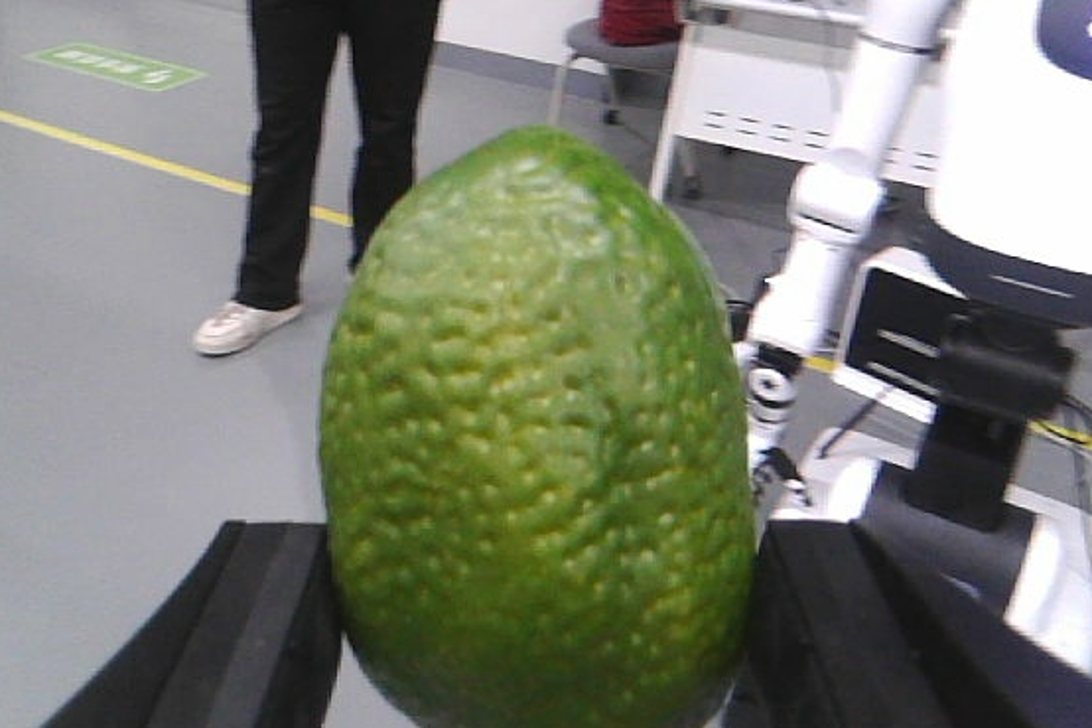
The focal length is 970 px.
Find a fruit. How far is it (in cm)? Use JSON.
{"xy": [535, 460], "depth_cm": 10.1}
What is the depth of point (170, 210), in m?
3.061
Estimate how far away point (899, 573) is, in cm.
9.8
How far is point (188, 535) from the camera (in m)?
1.863
